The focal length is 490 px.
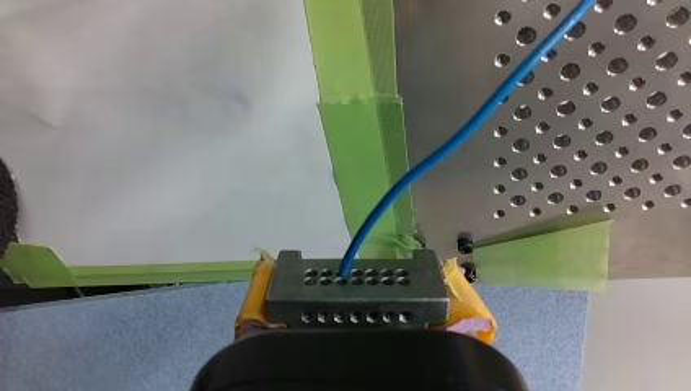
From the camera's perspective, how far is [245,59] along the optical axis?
9.65 inches

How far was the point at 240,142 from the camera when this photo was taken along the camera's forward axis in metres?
0.283

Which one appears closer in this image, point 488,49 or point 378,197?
point 488,49

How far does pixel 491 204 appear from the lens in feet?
0.961

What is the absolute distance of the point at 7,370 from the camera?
0.442m

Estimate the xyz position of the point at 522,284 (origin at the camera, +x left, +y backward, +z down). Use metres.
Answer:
(-0.116, -0.327, 0.050)

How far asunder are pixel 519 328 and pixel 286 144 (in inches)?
10.53

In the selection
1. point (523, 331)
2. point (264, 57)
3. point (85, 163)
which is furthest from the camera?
point (523, 331)

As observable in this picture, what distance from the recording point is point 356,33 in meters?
0.227

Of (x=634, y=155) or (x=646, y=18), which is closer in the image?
(x=646, y=18)

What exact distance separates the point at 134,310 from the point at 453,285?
0.353m

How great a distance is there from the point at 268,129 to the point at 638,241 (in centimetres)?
23.3

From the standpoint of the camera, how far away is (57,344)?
0.424 metres

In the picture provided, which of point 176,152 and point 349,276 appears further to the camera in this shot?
point 176,152

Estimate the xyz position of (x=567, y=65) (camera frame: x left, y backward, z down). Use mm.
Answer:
(-103, -230, -67)

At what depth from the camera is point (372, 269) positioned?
0.123 m

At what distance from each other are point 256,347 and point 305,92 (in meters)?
0.192

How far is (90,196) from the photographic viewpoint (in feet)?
1.105

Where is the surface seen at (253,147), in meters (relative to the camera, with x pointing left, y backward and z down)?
(0.055, -0.284, -0.036)

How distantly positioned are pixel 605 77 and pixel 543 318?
243mm

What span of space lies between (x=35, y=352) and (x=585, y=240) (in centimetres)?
45.0

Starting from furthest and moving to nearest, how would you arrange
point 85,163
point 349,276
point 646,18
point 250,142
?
1. point 85,163
2. point 250,142
3. point 646,18
4. point 349,276

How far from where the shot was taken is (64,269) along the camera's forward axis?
40.4 centimetres
